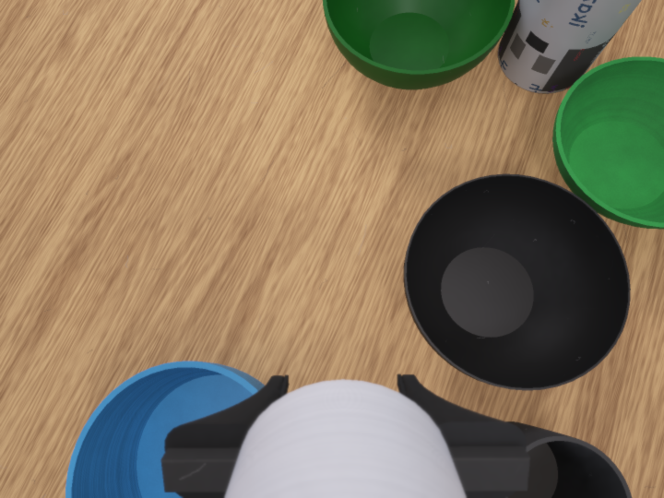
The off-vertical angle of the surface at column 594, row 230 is 6 degrees.
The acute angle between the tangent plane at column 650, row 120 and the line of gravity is 44 degrees.
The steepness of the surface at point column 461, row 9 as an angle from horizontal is 46 degrees.
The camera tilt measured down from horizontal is 75 degrees.
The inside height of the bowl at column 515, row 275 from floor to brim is 6.1 cm.
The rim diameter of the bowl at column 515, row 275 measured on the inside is 13.2 cm.
